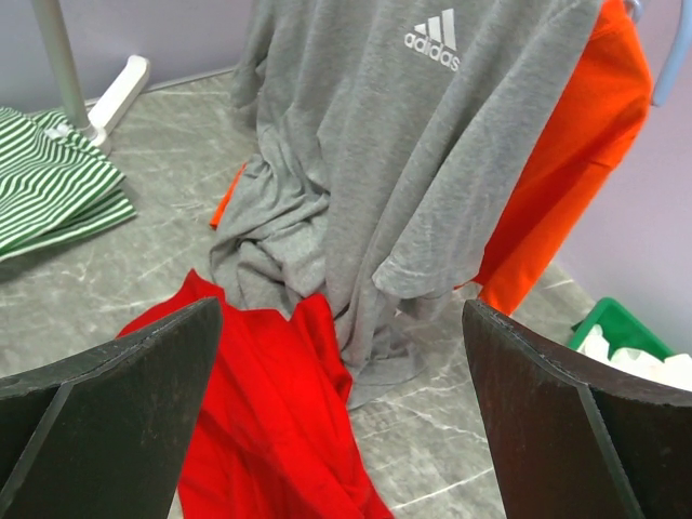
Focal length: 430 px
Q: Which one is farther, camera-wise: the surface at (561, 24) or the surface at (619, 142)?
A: surface at (619, 142)
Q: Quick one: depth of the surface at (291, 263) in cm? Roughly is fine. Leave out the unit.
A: 48
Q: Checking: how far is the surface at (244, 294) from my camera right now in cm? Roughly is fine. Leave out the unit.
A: 50
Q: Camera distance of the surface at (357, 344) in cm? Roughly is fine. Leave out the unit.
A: 45
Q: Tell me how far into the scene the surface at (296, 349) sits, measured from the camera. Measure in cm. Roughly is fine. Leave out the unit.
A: 40
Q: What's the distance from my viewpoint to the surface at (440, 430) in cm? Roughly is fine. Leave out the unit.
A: 49
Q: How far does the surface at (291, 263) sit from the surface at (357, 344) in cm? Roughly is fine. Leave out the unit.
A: 12
